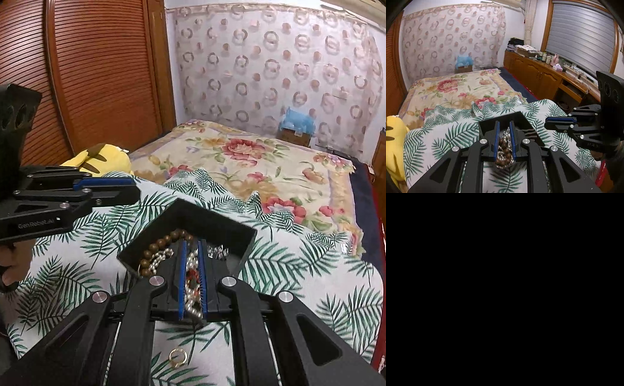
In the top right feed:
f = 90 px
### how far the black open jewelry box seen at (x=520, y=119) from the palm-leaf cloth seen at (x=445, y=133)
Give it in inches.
9.1

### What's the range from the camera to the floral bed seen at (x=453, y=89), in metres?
0.865

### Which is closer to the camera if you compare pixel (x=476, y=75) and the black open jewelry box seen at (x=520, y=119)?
black open jewelry box seen at (x=520, y=119)

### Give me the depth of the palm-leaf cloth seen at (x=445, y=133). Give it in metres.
0.219

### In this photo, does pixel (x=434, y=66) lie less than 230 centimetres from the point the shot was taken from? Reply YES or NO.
YES.

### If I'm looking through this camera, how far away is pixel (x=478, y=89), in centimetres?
93.1

